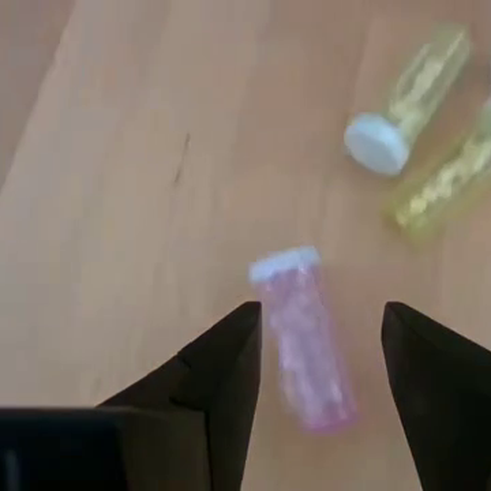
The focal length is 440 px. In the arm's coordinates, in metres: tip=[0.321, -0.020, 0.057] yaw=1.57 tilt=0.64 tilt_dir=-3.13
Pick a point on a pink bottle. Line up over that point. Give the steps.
Pink bottle: pixel (306, 340)
Spot straight below the gripper: (312, 344)
Offset right in the picture ≈ -0.002 m
Offset up in the picture ≈ 0.001 m
Picture right, in the arm's axes = (cos(yaw), sin(yaw)) = (cos(1.57), sin(1.57)) = (0.001, 1.000)
Picture up, in the arm's axes = (-sin(yaw), cos(yaw)) = (-1.000, 0.001)
Move = offset right × picture right + offset up × picture up = -0.002 × (0.001, 1.000) + 0.001 × (-1.000, 0.001) = (-0.001, -0.002) m
Goal = tip + move = (0.321, -0.020) + (-0.001, -0.002) = (0.320, -0.022) m
Length of the move = √((-0.001)² + (-0.002)²) = 0.002 m
Lined up before the move (within 0.02 m)? 0.002 < 0.02, so yes
